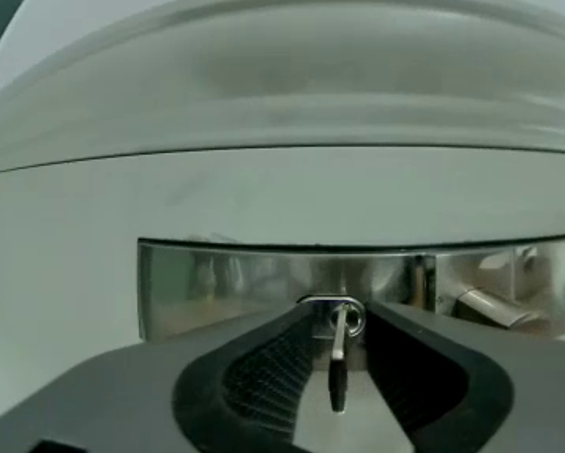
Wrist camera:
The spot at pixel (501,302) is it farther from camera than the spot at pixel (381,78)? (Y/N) N
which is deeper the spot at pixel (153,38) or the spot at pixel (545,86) The spot at pixel (153,38), I'd say.
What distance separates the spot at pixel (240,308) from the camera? Approximately 13.6 cm.
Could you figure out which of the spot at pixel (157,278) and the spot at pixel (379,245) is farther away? The spot at pixel (157,278) is deeper.
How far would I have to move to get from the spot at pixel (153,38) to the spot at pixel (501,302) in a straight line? About 26.9 cm.
